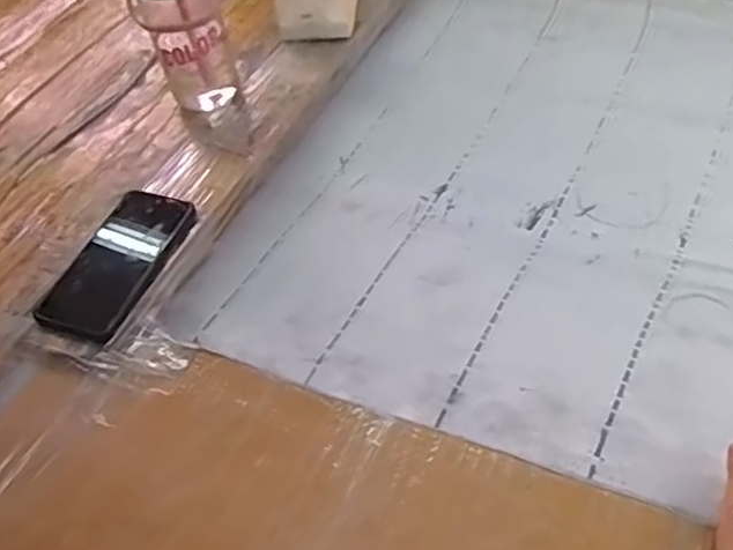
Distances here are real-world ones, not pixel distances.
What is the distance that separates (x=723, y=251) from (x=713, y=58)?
336 mm

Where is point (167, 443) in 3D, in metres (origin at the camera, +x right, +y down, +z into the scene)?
(-0.158, 0.134, 0.538)

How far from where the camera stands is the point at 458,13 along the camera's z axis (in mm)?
978

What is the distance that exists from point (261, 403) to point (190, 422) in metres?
0.059

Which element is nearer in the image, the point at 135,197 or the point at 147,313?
the point at 147,313

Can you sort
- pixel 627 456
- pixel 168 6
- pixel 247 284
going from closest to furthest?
pixel 627 456 < pixel 247 284 < pixel 168 6

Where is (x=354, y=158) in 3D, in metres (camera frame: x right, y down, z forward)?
(-0.014, -0.137, 0.808)

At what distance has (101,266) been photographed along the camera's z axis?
644mm

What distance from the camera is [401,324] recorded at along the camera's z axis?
25.02 inches

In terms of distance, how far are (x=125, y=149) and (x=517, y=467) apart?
0.553 metres

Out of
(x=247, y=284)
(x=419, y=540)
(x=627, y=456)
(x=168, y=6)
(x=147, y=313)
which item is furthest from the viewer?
(x=168, y=6)

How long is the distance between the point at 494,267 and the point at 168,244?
1.034 feet

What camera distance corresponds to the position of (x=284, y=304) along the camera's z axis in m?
0.671

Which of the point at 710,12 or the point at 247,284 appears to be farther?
the point at 710,12

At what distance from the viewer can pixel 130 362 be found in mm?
588

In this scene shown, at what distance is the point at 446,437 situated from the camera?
51.1 cm

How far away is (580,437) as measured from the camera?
0.531 meters

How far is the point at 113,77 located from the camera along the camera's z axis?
34.64 inches

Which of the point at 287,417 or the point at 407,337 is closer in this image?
the point at 287,417

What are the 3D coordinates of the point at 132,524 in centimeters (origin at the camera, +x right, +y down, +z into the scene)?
(-17.3, 18.5, 50.1)

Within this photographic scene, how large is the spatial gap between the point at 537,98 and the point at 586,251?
9.92 inches

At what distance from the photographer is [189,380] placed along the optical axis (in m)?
0.572

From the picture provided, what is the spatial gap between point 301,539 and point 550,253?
364mm
